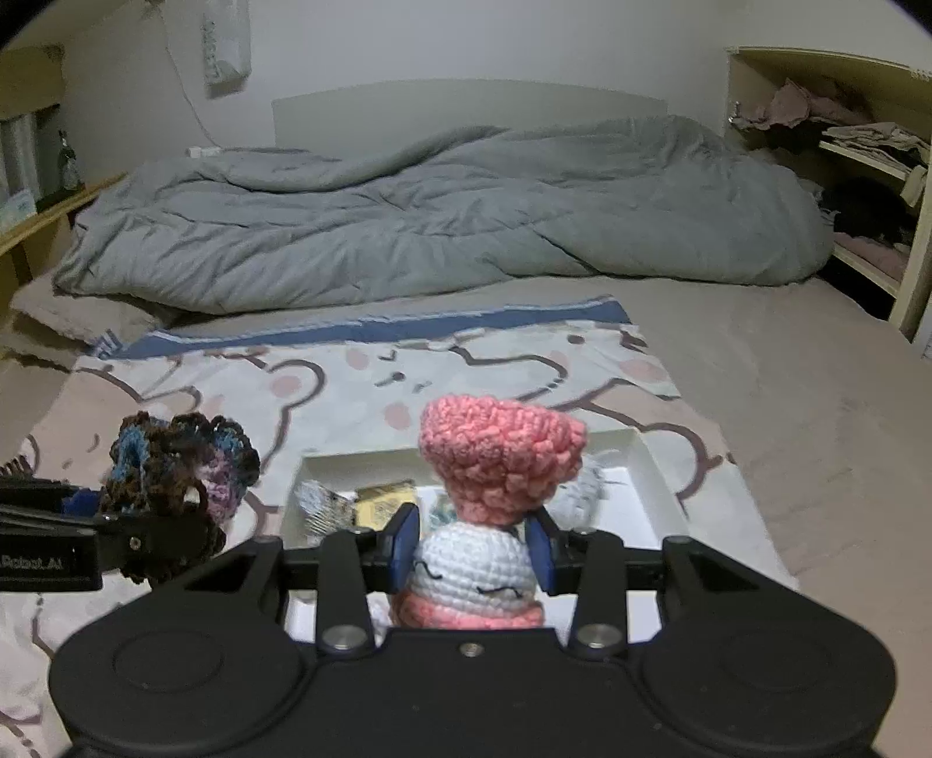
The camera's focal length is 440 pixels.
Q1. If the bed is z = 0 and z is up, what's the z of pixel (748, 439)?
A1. 0 mm

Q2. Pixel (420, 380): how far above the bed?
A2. 17 mm

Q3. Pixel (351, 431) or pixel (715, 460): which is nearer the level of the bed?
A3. pixel (351, 431)

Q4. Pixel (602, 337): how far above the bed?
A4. 25 mm

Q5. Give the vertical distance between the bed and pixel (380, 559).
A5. 252 mm

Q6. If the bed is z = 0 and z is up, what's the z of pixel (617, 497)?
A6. 17 mm

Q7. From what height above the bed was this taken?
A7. 338 mm

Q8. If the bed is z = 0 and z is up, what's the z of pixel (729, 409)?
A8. 0 mm

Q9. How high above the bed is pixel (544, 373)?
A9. 17 mm

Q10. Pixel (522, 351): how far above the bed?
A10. 20 mm

